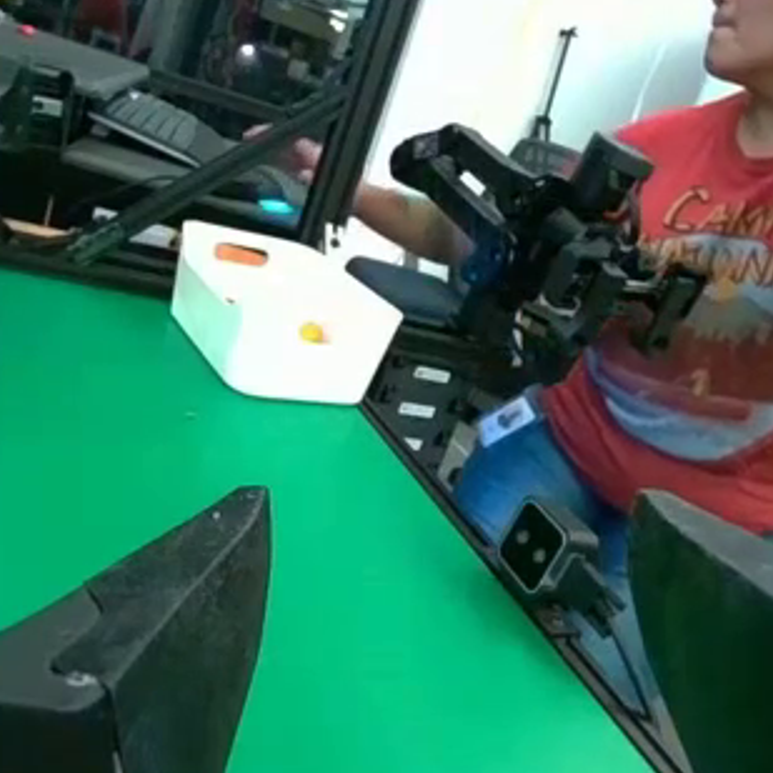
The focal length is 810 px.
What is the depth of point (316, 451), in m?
0.58
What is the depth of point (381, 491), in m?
0.56
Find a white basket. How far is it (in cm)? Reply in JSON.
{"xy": [288, 323], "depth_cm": 61.6}
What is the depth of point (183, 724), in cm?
7.4
